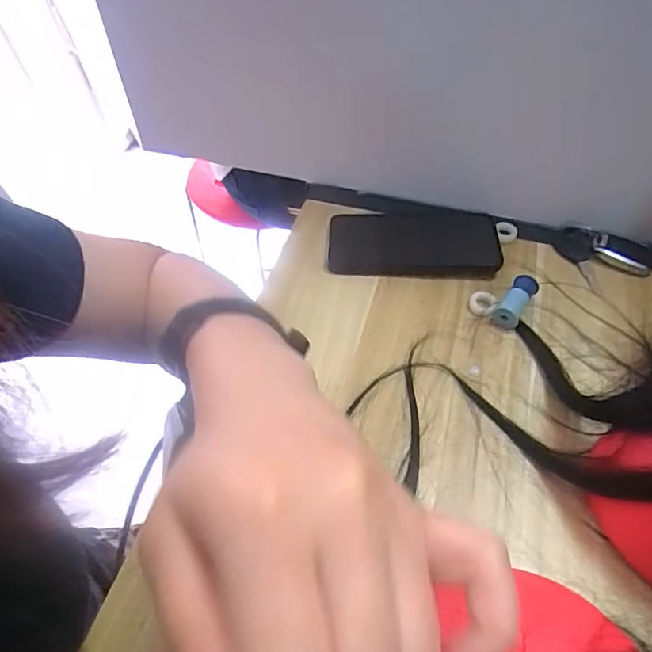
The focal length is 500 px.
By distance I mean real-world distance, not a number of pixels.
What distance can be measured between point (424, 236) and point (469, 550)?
1.355 ft

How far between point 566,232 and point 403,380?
0.24m

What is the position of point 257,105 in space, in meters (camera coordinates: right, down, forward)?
(-0.059, -0.192, 0.454)

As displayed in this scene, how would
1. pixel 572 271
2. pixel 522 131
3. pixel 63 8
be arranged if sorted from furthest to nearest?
pixel 63 8 → pixel 572 271 → pixel 522 131

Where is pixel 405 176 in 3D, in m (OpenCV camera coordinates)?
(0.081, -0.152, 0.516)

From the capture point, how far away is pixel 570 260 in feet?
1.57

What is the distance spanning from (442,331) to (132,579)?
0.952 ft

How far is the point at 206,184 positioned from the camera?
3.524 ft

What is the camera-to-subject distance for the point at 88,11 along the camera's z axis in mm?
1658

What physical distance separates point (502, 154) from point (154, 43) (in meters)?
0.32

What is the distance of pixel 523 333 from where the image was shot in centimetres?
41.9

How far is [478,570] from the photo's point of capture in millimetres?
132

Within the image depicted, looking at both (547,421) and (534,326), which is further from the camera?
(534,326)

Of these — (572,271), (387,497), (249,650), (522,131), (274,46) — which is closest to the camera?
(249,650)

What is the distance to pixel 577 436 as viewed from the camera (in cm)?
34.9

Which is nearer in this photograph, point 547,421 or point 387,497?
point 387,497

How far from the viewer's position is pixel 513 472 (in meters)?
0.34

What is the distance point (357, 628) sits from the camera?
0.359 ft

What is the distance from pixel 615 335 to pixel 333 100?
30.7 cm

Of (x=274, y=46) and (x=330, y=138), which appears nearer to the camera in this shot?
(x=274, y=46)

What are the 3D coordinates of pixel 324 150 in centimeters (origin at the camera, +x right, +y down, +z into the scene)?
(-0.1, -17.0, 49.7)

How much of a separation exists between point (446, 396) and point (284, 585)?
0.29 meters

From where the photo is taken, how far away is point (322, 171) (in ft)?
1.75
